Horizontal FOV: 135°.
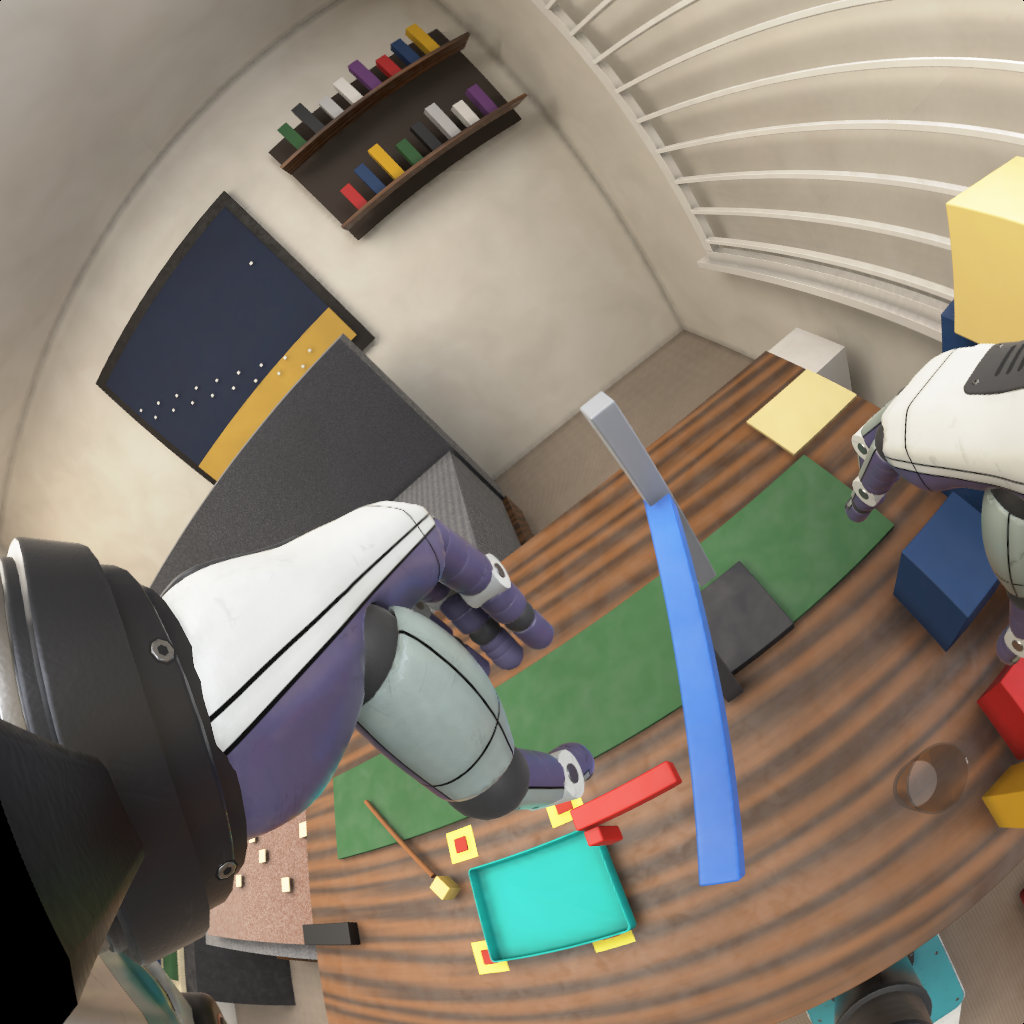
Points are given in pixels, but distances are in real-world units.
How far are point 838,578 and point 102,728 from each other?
25.07 inches

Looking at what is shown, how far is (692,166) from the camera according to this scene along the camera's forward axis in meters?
1.117

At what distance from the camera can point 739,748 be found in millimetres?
428

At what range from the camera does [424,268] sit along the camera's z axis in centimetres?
185.9

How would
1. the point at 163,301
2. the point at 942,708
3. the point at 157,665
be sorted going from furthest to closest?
the point at 163,301 > the point at 942,708 > the point at 157,665

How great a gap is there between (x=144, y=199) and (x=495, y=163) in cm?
178.9

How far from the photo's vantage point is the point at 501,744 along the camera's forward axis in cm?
8.7

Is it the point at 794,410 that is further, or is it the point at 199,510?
the point at 199,510

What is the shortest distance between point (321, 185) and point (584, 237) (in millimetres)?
1327

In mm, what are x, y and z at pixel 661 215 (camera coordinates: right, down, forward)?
(673, -1335, 1569)

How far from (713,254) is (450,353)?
1362mm

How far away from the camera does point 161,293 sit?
1.464 m

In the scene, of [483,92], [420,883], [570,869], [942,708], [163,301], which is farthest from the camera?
[163,301]

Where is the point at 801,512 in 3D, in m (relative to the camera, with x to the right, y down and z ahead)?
(0.424, 0.001, 0.542)

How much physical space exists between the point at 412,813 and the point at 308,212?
2276mm

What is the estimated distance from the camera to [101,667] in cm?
2.9

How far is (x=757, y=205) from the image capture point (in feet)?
3.339

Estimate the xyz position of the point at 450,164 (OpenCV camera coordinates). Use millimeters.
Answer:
(-281, -1585, 1535)

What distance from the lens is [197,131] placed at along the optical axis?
3.610 ft

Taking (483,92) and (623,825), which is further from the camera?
(483,92)

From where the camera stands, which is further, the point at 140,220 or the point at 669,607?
the point at 140,220

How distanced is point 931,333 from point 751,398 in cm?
56.1

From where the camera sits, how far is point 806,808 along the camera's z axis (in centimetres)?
32.9
